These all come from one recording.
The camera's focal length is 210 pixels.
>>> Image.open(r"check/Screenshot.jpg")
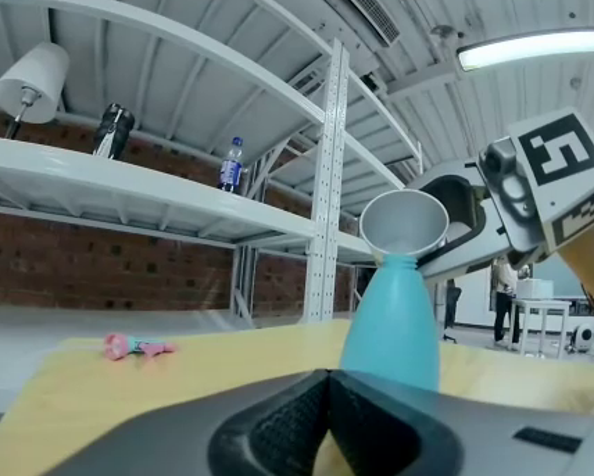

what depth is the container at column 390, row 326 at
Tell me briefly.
About 114 mm from the camera.
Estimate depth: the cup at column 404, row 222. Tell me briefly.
191 mm.
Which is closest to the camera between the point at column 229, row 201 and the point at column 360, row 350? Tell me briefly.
It's the point at column 360, row 350.
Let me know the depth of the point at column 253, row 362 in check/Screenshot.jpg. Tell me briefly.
About 255 mm from the camera.
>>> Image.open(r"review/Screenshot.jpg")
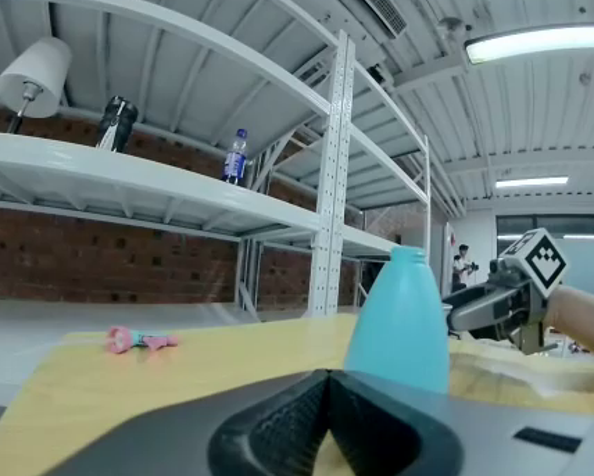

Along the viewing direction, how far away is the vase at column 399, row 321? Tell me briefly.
Maybe 109 mm.
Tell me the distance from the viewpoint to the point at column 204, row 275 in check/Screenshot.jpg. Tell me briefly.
About 1044 mm from the camera.
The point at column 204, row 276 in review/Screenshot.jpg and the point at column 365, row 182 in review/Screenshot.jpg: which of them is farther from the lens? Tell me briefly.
The point at column 365, row 182 in review/Screenshot.jpg is the farther one.
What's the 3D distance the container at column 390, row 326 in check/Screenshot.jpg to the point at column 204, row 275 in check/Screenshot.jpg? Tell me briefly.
The distance is about 1080 mm.
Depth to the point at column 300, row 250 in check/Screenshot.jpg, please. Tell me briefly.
1303 mm, roughly.
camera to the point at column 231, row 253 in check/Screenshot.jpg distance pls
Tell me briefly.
Its depth is about 1144 mm.
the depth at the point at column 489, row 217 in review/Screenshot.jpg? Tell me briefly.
Somewhere near 3659 mm.
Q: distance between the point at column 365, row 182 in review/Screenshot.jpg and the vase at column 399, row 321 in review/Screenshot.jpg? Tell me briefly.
It's about 1252 mm.
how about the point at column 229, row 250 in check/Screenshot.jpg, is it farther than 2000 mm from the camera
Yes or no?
no
